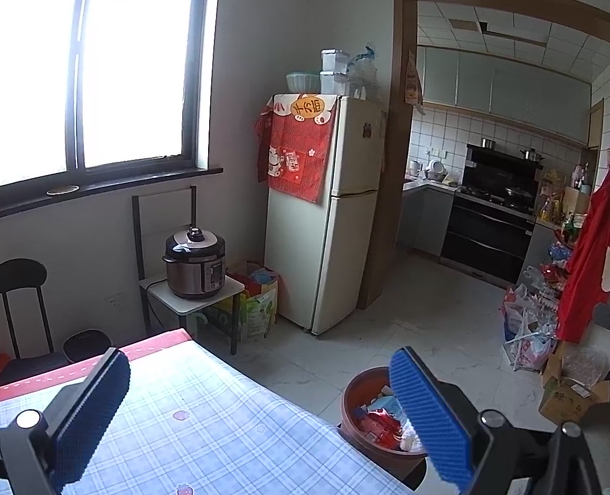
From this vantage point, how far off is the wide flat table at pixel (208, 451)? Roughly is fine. Looking through the camera, the wide flat table at pixel (208, 451) is about 43 centimeters away.
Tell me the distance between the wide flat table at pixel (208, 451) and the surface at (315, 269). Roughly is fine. Between the wide flat table at pixel (208, 451) and the surface at (315, 269), the distance is 138 centimeters.
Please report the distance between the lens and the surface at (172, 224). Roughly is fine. The surface at (172, 224) lies at roughly 154 centimeters from the camera.
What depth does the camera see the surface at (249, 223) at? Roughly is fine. In camera coordinates, the surface at (249, 223) has a depth of 201 centimeters.
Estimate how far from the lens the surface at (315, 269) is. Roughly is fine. The estimated depth of the surface at (315, 269) from the camera is 177 centimeters.
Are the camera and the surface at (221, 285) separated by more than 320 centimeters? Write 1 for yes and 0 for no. 0
